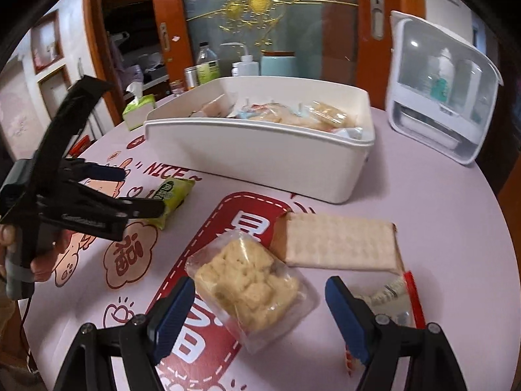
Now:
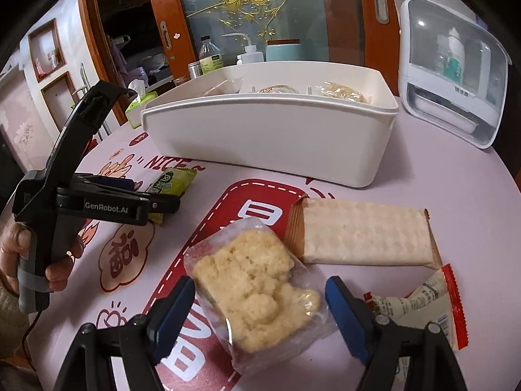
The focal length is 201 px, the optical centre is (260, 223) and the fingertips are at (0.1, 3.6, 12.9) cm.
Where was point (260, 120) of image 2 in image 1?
[251, 143]
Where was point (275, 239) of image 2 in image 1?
[263, 246]
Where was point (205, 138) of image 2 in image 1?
[202, 152]
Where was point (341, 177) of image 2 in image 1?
[321, 194]
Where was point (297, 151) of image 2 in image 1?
[283, 170]
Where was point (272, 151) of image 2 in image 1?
[261, 169]
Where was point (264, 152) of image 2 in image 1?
[255, 169]
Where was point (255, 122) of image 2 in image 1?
[247, 144]
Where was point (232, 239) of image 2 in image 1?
[225, 246]
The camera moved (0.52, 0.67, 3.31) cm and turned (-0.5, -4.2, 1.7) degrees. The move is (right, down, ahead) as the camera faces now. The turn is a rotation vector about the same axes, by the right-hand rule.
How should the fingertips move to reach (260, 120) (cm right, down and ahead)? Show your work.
In image 1: (251, 143)
Lens distortion: too large to triangulate
Estimated depth ≈ 15.8 cm
Right of the camera ≈ 0.1 cm
Down from the camera ≈ -8.9 cm
From the fingertips = (right, down, depth) − fingertips = (0.1, -8.9, 15.8) − (0.1, 3.6, 12.9) = (0.0, -12.5, 2.9) cm
Would closing now pinch that exact spot? no
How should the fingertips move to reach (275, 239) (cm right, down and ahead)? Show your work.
In image 1: (263, 246)
Lens distortion: small
Corrected for the turn = (263, 246) rotated by (0.5, 4.2, -1.7) degrees = (278, 244)
Disparity in y = 244 − 239 = 5 px, too small to triangulate
Estimated depth ≈ 12.8 cm
Right of the camera = (x − centre x) × depth ÷ focal length = (275 − 260) × 12.8 ÷ 201 = 1.0 cm
Down from the camera = (y − centre y) × depth ÷ focal length = (239 − 223) × 12.8 ÷ 201 = 1.0 cm
From the fingertips = (right, down, depth) − fingertips = (1.0, 1.0, 12.8) − (0.1, 3.6, 12.9) = (0.9, -2.6, -0.1) cm
Would closing now pinch that exact spot? no
